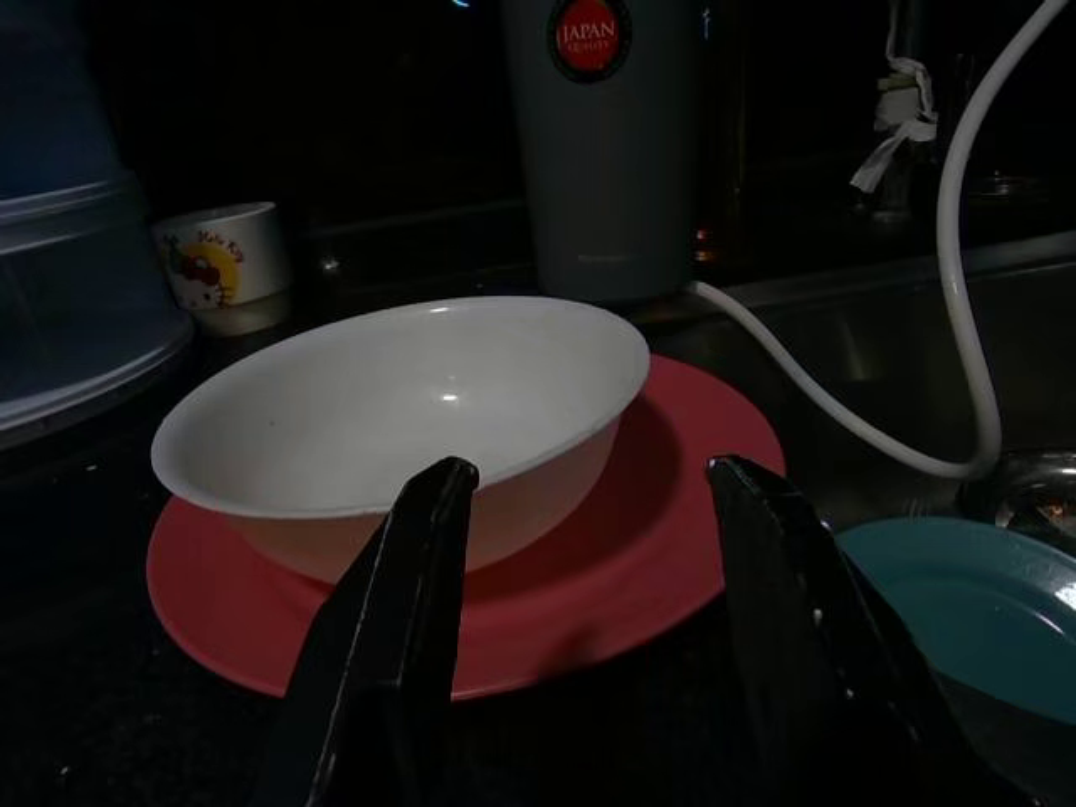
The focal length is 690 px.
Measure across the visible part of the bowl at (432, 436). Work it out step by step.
Physical size ≈ 13.2 cm
Edges: (152, 460), (617, 421)
Size in pixels = √((617 − 152)² + (460 − 421)²) = 467 px
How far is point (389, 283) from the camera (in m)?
0.55
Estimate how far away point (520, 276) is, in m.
0.53
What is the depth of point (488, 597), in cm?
20.1
